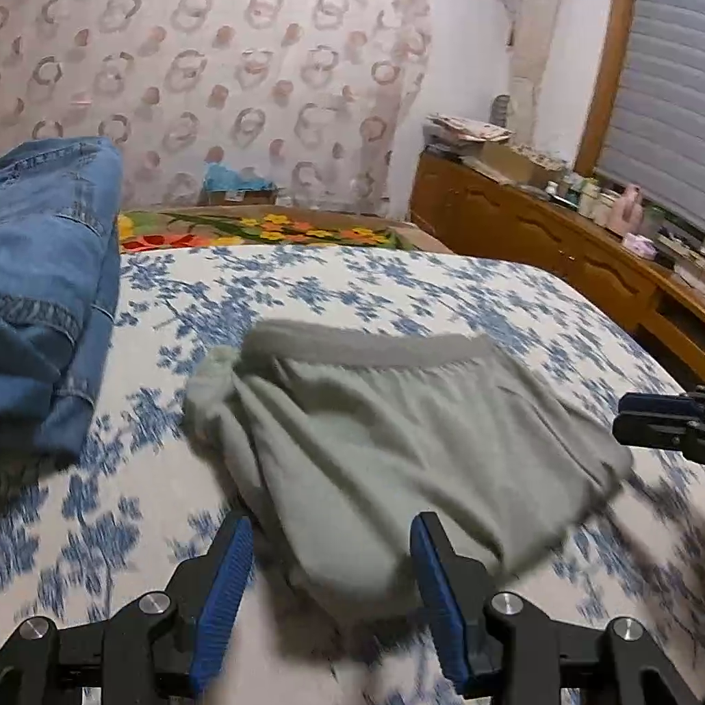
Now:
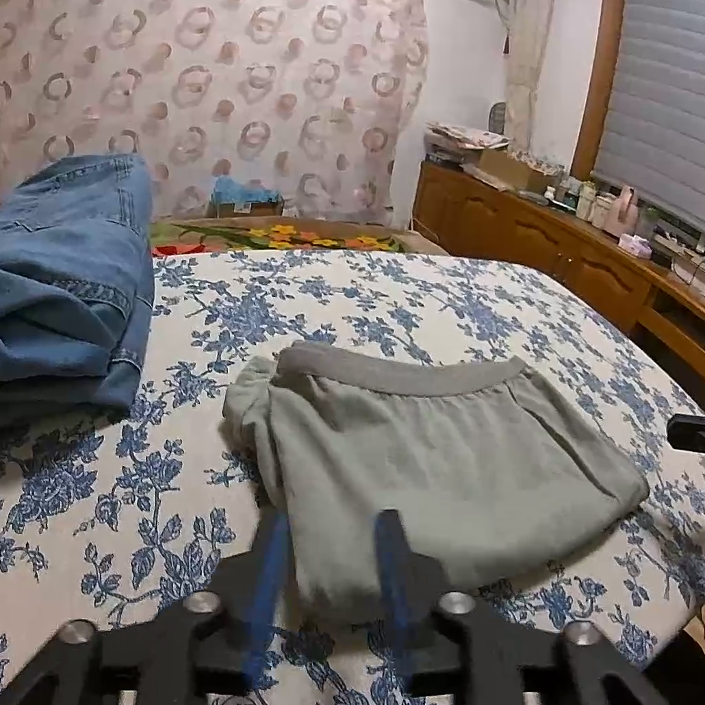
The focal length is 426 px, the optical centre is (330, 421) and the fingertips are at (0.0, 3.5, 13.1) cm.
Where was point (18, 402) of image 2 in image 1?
out of view
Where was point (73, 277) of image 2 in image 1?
[3, 294]
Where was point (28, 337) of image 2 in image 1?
out of view
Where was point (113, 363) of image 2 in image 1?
[58, 397]
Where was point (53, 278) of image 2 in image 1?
out of view
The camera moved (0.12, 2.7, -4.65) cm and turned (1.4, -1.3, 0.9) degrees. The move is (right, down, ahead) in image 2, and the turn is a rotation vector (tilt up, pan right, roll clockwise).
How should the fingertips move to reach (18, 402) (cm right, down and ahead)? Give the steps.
Match in image 1: out of view, so can't triangulate
Depth by eye ≈ 17.5 cm
Right of the camera ≈ -16.0 cm
Down from the camera ≈ -1.0 cm
From the fingertips = (right, down, depth) - fingertips = (-16.0, -1.0, 17.5) - (0.0, 3.5, 13.1) = (-16.0, -4.5, 4.4) cm
If I closed now, would that point be between the fingertips? no
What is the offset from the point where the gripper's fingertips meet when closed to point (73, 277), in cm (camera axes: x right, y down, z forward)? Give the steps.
Match in image 1: (3, 294)
Lens distortion: too large to triangulate
Depth by eye ≈ 17.8 cm
Right of the camera ≈ -13.0 cm
Down from the camera ≈ -7.3 cm
From the fingertips = (right, down, depth) - fingertips = (-13.0, -7.3, 17.8) - (0.0, 3.5, 13.1) = (-13.0, -10.8, 4.7) cm
If I closed now, would that point be between the fingertips? no
